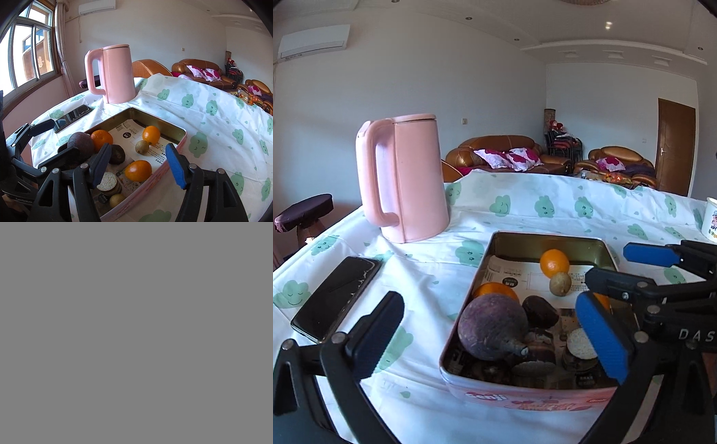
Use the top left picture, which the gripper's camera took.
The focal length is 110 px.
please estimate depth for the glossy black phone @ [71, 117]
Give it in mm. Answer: 304 millimetres
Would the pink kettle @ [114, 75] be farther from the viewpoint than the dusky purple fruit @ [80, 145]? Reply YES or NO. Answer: YES
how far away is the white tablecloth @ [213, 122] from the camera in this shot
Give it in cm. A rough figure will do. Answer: 24 centimetres
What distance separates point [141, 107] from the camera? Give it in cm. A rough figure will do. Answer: 32 centimetres
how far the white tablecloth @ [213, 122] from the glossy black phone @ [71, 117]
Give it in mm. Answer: 441 millimetres
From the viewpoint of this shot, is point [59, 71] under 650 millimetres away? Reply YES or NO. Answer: NO
